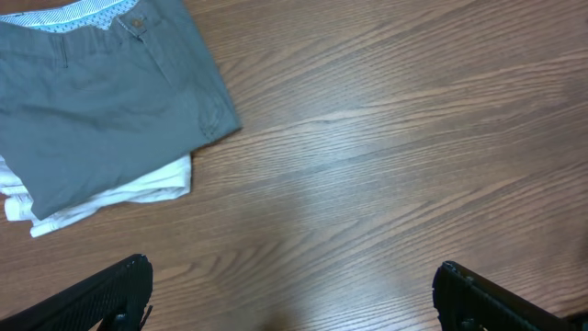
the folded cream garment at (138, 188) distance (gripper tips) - 36.9 cm
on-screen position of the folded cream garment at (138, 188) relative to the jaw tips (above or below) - above
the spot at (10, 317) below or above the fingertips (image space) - below
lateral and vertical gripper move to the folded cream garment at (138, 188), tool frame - left: 21.0 cm; down: 13.1 cm
